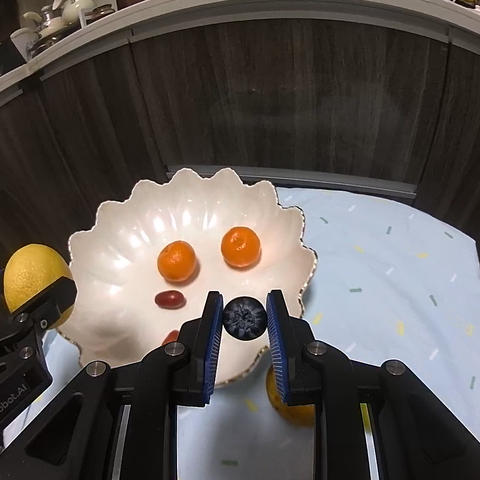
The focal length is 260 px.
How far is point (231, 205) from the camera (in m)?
0.339
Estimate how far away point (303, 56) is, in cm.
35.6
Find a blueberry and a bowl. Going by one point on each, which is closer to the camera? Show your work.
Blueberry: at (244, 318), depth: about 10.7 cm
Bowl: at (104, 226), depth: about 31.2 cm
Comparison: 10.7 < 31.2
Answer: blueberry
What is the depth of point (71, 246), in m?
0.270
